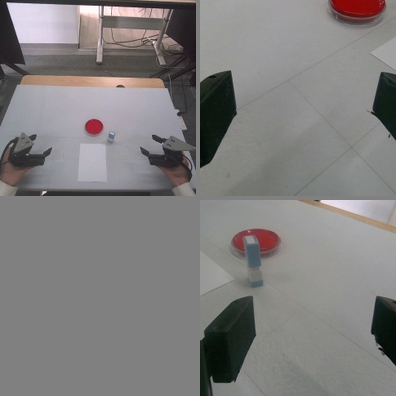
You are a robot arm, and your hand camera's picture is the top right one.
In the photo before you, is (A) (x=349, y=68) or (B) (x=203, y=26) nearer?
(A) (x=349, y=68)

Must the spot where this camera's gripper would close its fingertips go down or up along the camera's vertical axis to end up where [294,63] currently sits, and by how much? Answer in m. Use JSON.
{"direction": "up", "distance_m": 0.034}

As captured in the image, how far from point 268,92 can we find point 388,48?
0.511 ft

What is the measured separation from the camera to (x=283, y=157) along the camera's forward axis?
0.145 m

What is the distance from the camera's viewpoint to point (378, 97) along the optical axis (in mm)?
95

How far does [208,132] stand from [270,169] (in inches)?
3.10

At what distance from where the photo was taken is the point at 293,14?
0.859ft

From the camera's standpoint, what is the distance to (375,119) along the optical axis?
0.164 m

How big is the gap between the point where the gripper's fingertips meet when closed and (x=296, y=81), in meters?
0.084

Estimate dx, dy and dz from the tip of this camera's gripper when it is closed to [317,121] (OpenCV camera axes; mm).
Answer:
(17, 26, 56)

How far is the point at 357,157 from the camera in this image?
0.145 m

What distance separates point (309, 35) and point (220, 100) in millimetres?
177

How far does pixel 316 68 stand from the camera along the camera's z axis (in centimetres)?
20.1

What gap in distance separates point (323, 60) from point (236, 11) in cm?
16.3

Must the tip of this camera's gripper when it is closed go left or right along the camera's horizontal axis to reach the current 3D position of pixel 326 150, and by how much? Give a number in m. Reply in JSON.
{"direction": "right", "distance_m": 0.022}

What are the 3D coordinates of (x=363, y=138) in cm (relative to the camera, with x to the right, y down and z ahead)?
(5.6, 3.5, 15.4)

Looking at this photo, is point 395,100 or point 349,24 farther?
point 349,24

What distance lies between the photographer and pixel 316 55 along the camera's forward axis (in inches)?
8.33

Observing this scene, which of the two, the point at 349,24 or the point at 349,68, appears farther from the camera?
the point at 349,24

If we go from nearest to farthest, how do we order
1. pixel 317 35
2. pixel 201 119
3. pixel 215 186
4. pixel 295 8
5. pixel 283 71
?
pixel 201 119, pixel 215 186, pixel 283 71, pixel 317 35, pixel 295 8

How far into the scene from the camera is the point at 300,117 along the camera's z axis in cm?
16.6

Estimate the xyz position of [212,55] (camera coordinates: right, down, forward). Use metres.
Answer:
(-0.105, -0.053, 0.214)

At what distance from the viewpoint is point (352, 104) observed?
0.569 ft

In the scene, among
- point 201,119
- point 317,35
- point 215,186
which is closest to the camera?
point 201,119

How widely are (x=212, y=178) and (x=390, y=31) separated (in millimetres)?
262

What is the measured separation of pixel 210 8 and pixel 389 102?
11.74 inches

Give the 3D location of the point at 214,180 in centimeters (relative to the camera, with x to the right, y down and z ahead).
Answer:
(-6.5, 6.4, 13.5)
